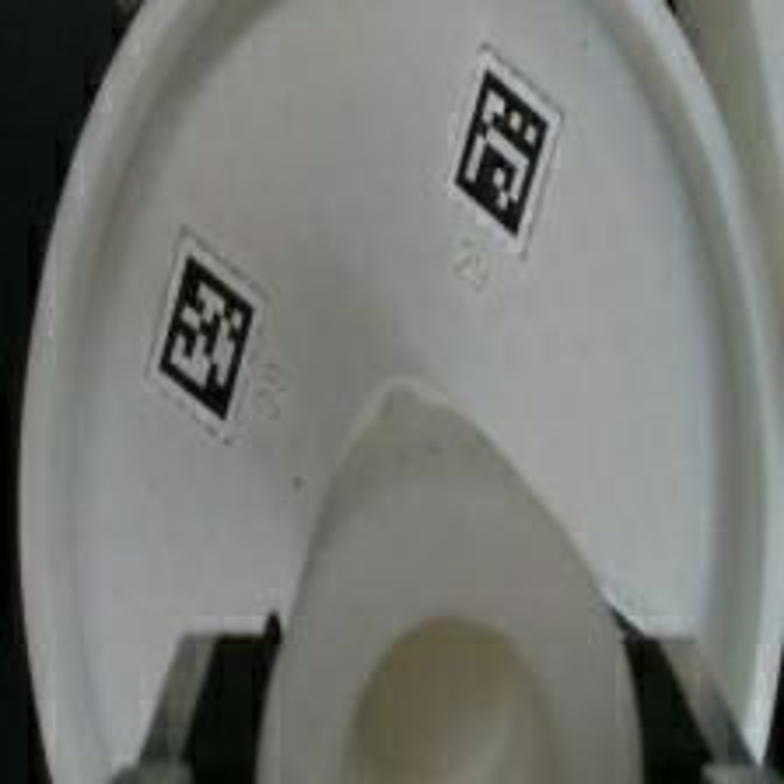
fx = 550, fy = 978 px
### How far away does the black-and-white tag at (509, 131) sit from the point where this was shot, in inches?
roughly 6.2 inches

### What's the black-and-white tag at (509, 131)'s width, in inches?
roughly 1.1 inches

